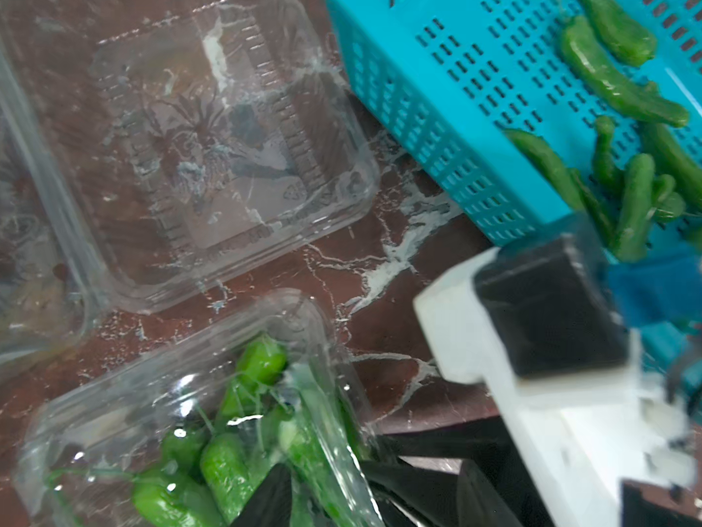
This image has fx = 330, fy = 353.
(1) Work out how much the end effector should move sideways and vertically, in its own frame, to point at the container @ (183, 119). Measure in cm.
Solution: 11.5cm to the left and 8.3cm up.
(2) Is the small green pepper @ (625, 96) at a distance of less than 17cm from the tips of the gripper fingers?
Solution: No.
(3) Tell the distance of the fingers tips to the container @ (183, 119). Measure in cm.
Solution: 21.6cm.
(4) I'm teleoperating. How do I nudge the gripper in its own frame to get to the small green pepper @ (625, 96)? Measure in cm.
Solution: 18.1cm to the right, 9.6cm up and 20.4cm forward.
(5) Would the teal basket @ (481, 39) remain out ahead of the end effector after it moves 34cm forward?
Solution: No.
